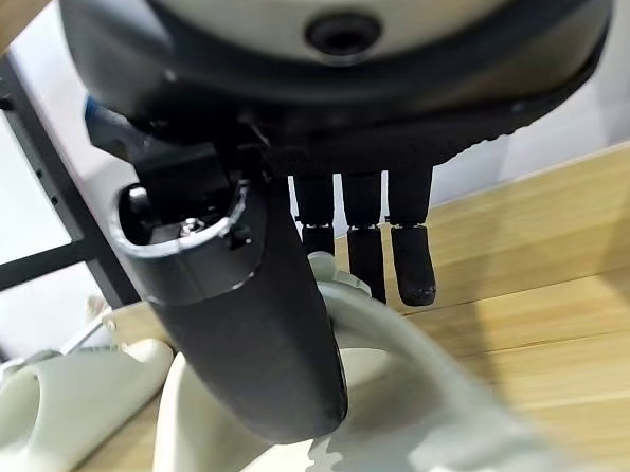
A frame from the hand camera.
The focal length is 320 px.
- Tell me how far it is between the surface at (505, 422) and the surface at (396, 194). [centimetres] Answer in a sentence.
- Taking depth into account, the surface at (505, 422) and the surface at (396, 194) are 9.4 cm apart.
- Quick one: depth of the surface at (118, 119), in centimetres? Answer in a sentence.
- In this image, the depth of the surface at (118, 119) is roughly 6.0 cm.
- Tell me the distance between the camera and the surface at (215, 429). [centimetres] Answer in a sentence.
- In camera coordinates, the surface at (215, 429) has a depth of 10.9 cm.
- Can you tell how far the surface at (229, 7) is from the camera, in centimetres? Answer in a sentence.
- The surface at (229, 7) is at a depth of 4.3 cm.
- Which one is closer up, the surface at (396, 194) or the surface at (609, 255)? Answer in a sentence.
- Between the surface at (609, 255) and the surface at (396, 194), the nearer to the camera turns out to be the surface at (396, 194).
- Between the surface at (505, 422) and the surface at (559, 276), which is at greater depth? Answer in a sentence.
- Comparing the surface at (505, 422) with the surface at (559, 276), the object at greater depth is the surface at (559, 276).
